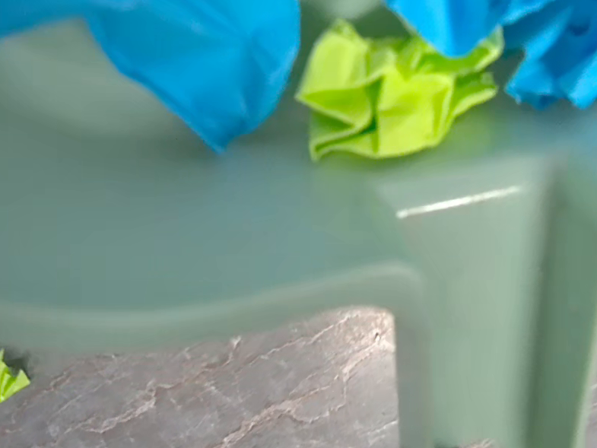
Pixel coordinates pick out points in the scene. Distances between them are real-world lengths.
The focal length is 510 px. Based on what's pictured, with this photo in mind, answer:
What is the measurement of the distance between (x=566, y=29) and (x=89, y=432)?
288 millimetres

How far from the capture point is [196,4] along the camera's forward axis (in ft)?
0.234

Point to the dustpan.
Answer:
(24, 203)

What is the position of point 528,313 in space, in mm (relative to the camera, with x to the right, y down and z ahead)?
(34, 13, 72)

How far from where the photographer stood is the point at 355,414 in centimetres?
26.7

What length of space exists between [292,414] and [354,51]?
0.229m

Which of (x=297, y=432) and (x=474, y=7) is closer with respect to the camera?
(x=474, y=7)

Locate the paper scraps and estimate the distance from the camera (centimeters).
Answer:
(379, 92), 7.2 centimeters

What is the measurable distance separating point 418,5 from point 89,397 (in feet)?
0.875

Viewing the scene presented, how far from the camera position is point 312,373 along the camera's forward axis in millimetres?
264

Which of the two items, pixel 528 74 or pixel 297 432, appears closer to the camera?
pixel 528 74

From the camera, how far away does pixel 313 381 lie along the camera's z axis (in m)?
0.265

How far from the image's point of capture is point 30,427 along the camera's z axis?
11.50 inches

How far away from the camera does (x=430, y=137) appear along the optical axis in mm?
73

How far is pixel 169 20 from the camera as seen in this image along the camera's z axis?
0.237 feet

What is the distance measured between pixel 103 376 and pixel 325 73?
243mm

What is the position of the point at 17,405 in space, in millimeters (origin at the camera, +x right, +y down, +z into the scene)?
(-131, 81, 290)

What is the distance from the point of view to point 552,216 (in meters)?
0.064

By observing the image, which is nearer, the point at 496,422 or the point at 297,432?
the point at 496,422
